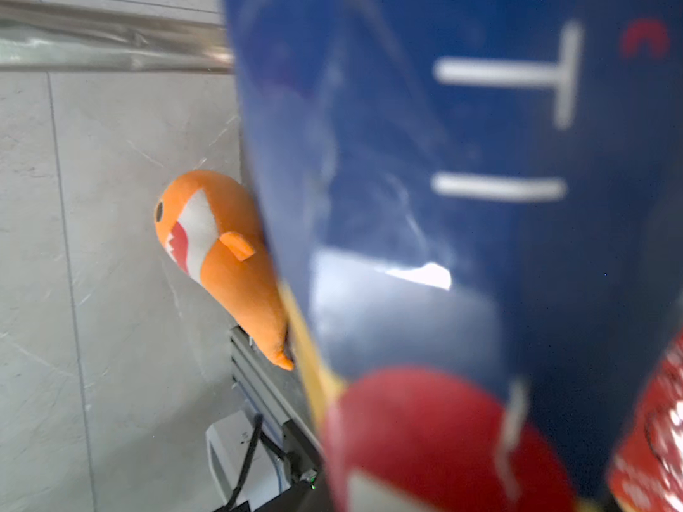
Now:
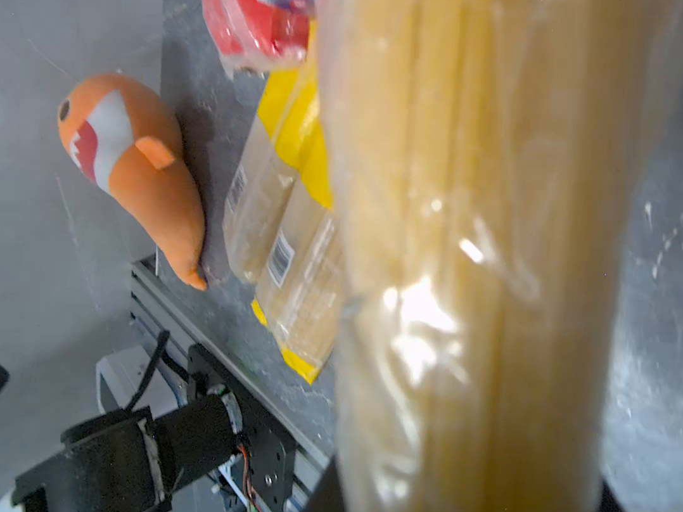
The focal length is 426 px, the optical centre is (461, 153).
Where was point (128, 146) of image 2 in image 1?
[214, 241]
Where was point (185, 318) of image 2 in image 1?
[277, 391]
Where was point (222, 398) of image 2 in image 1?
[313, 486]
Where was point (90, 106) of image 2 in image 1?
[179, 207]
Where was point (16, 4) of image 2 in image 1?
[117, 112]
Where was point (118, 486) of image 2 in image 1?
out of view
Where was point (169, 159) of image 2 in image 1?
[249, 251]
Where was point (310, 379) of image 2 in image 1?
hidden
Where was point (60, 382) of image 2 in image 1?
[178, 445]
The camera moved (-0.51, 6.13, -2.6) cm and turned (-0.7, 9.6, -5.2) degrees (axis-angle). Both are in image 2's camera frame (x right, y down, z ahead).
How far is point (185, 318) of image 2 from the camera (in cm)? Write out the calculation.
Match in image 1: (277, 391)
Lens distortion: small, but non-square pixels can throw off triangulation
Estimated depth ≈ 51.0 cm
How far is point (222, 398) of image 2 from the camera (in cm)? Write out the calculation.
Match in image 1: (313, 486)
Lens distortion: small, but non-square pixels can throw off triangulation
Estimated depth ≈ 42.9 cm
